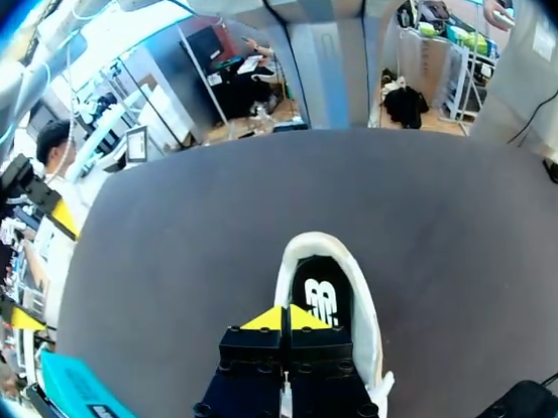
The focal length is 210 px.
Question: How far is the spot at (250, 204) located from the insole near (321, 300), in millimetres?
Answer: Roughly 224 millimeters

Question: How far is the spot at (152, 371) located from the spot at (435, 327), in millimetres?
Answer: Roughly 437 millimeters

Question: How far is the spot at (369, 121) located from the spot at (407, 228), in millimetres?
Answer: Roughly 635 millimeters

